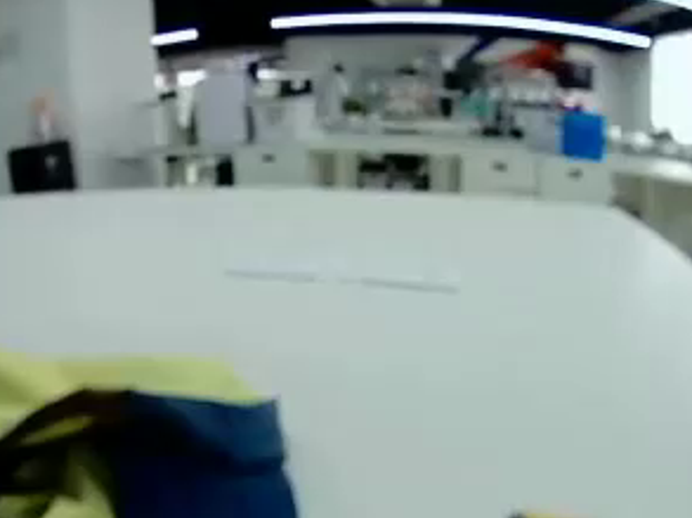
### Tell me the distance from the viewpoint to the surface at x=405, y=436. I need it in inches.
12.3 in.

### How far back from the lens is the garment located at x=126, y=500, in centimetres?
20.6 cm.

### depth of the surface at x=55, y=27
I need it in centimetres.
236.4 cm.

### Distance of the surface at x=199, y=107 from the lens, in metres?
2.548 m.

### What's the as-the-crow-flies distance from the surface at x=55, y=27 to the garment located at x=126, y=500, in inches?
120.9 in.

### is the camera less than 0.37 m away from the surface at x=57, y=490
Yes.

